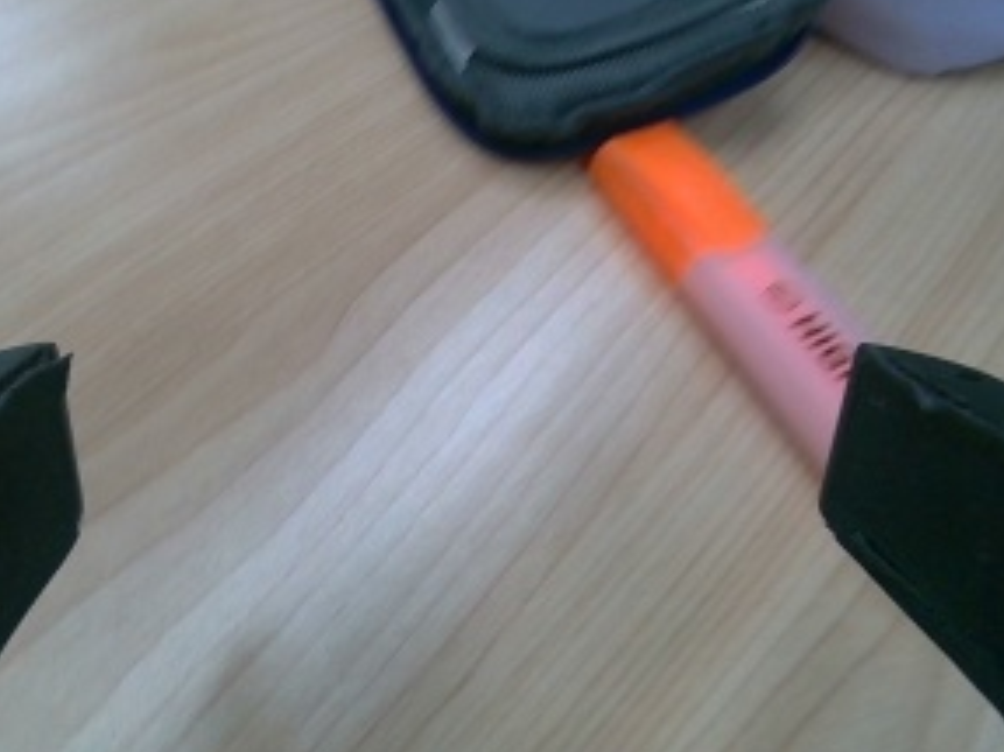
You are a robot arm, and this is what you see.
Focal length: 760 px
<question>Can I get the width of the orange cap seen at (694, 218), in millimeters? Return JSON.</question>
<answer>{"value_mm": 25}</answer>
